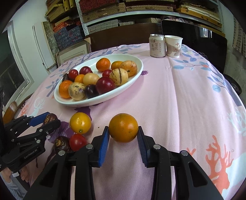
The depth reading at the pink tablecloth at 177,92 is 17.4 centimetres.
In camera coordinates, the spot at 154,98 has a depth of 17.7 centimetres.
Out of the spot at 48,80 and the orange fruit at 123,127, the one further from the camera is the spot at 48,80.
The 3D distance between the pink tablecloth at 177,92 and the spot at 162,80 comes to 5.2 centimetres.
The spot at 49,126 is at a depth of 12.5 centimetres.
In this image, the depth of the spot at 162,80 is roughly 21.0 centimetres.
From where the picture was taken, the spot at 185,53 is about 30.9 centimetres away.
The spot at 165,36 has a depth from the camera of 25.9 centimetres.
